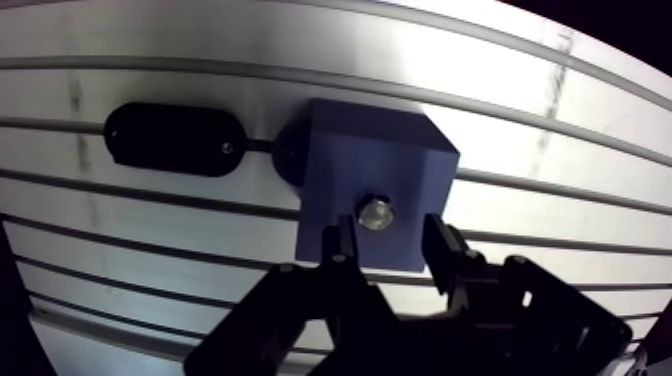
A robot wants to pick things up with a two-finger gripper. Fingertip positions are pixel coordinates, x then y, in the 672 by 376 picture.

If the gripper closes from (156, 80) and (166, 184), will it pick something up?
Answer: Yes

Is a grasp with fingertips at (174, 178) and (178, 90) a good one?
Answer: Yes

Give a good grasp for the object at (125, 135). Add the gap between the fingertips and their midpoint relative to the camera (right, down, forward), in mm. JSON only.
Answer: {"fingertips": [[172, 179], [175, 88]], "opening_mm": 66, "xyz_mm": [-100, -38, 244]}

